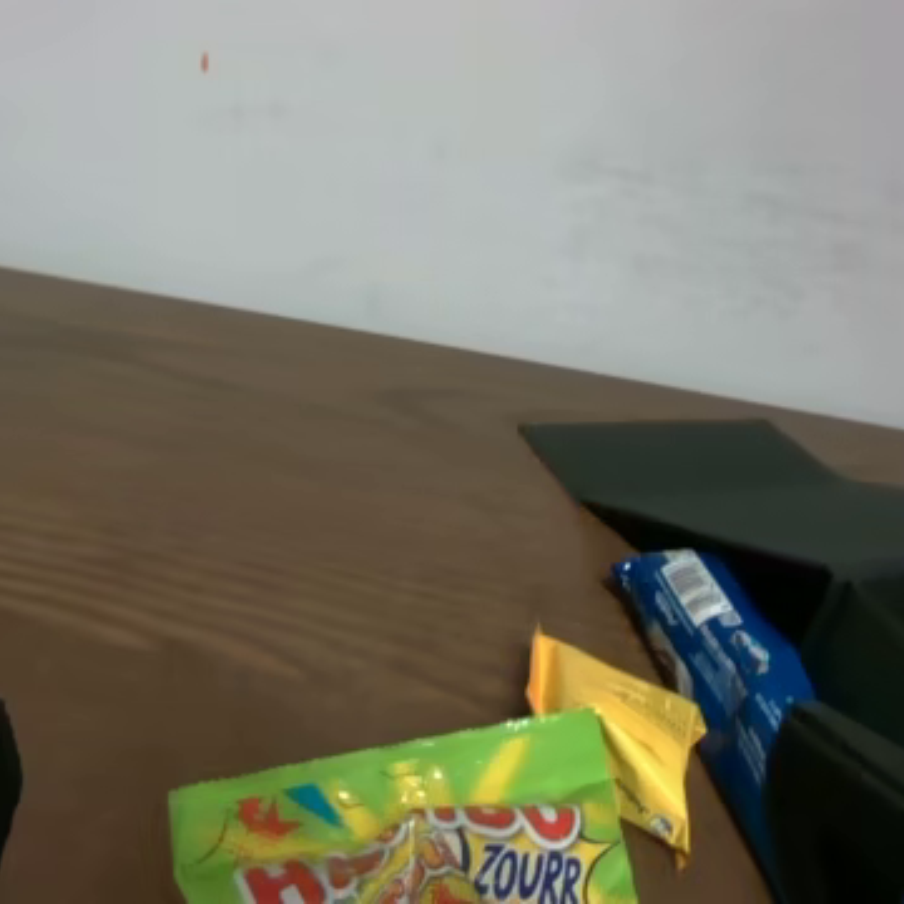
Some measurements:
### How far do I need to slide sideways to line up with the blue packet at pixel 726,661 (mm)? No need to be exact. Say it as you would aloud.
right one hundred thirty millimetres

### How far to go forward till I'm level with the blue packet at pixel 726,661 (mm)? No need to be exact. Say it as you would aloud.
one hundred seventy-two millimetres

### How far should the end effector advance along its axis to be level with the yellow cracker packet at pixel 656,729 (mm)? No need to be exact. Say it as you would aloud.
one hundred forty millimetres

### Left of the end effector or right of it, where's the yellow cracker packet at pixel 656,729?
right

